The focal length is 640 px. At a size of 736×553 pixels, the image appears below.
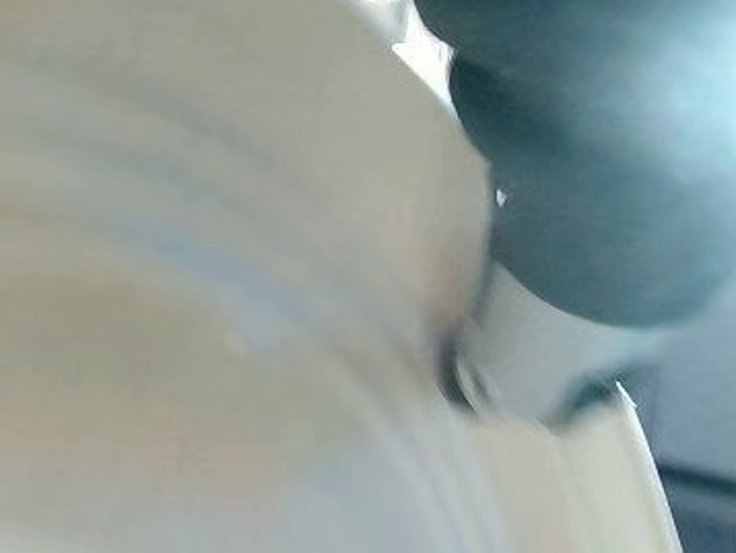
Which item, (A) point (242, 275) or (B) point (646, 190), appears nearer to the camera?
(B) point (646, 190)

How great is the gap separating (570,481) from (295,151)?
0.326ft

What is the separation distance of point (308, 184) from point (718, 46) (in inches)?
3.00

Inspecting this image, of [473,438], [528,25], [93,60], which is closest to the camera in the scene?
[528,25]

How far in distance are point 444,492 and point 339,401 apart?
31mm

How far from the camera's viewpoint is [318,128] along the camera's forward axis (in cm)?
12.9

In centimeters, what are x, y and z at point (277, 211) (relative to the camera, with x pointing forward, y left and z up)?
(13.2, 1.9, 1.3)

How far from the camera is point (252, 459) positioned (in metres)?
0.135

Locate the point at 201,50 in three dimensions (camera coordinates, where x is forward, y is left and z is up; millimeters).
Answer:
(115, 31, 42)

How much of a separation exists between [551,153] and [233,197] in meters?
0.062

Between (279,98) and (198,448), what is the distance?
2.86 inches

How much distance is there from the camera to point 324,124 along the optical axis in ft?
0.423

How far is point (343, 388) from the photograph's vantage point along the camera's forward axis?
14.3 cm

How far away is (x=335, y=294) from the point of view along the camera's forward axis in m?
0.141

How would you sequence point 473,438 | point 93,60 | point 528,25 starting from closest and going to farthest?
point 528,25 < point 93,60 < point 473,438

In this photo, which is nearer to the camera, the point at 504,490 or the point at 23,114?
the point at 23,114

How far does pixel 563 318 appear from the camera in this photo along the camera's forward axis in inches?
4.82

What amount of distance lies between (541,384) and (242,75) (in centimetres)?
8.4

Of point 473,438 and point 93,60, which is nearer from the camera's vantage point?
point 93,60

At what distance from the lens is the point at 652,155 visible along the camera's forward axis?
0.090 metres

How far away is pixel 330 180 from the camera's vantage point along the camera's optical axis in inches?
5.26

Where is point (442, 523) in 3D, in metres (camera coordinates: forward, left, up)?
(0.147, -0.016, -0.054)

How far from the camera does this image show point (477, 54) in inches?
3.50
